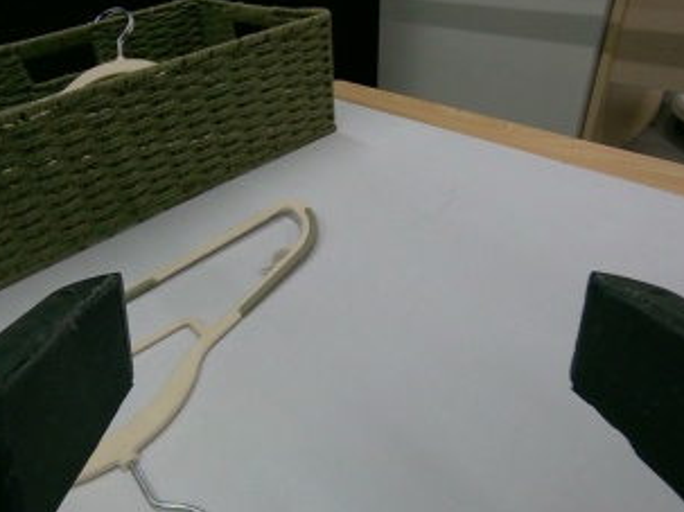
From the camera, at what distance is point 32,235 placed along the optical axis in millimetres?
359

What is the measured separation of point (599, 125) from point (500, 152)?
1.179 metres

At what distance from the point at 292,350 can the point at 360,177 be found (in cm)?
21.2

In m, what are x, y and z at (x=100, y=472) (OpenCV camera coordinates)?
(-0.119, 0.107, 0.231)

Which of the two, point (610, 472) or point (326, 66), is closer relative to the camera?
point (610, 472)

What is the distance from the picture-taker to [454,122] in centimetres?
56.7

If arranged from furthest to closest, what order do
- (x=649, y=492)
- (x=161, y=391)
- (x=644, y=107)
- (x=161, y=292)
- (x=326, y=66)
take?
(x=644, y=107), (x=326, y=66), (x=161, y=292), (x=161, y=391), (x=649, y=492)

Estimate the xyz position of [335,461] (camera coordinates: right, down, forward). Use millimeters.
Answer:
(-4, 98, 233)

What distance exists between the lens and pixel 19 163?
33.3 centimetres

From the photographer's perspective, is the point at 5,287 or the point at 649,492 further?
the point at 5,287

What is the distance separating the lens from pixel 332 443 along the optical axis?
0.241 metres

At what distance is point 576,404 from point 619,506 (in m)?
0.050

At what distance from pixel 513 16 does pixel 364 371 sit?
1427 millimetres

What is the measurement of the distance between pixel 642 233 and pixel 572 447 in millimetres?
193

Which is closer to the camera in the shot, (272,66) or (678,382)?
(678,382)

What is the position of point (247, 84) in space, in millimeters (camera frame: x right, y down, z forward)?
(-86, -155, 438)

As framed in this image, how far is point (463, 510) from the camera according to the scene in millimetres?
212

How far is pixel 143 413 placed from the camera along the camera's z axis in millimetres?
258

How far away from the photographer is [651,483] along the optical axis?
218mm

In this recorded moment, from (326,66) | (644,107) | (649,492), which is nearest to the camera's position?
(649,492)

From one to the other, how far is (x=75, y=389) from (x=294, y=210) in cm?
33.6

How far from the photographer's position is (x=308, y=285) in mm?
337

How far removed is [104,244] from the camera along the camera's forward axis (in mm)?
395
